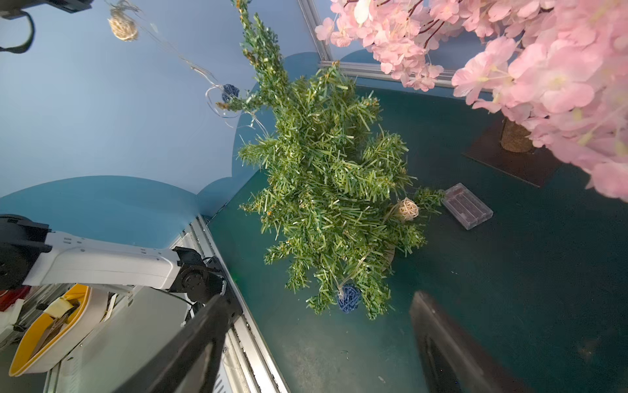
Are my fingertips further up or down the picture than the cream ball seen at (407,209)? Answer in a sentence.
The fingertips are further down in the picture.
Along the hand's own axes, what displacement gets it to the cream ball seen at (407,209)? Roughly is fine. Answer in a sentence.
Using the gripper's own axes, the move from the fingertips to the cream ball seen at (407,209) is 13 cm right, 7 cm down and 19 cm forward.
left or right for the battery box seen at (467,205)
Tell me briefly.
Right, that's it.
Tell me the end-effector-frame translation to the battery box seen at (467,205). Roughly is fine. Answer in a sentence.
It's 29 cm right, 13 cm down and 31 cm forward in the gripper's frame.
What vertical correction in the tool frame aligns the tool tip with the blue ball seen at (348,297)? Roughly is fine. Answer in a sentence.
The TCP, moving up or down in the gripper's frame to center on the blue ball seen at (348,297), needs to go 16 cm down.
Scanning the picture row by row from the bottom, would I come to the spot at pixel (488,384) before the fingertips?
Yes.
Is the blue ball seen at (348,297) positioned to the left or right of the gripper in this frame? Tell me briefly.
right
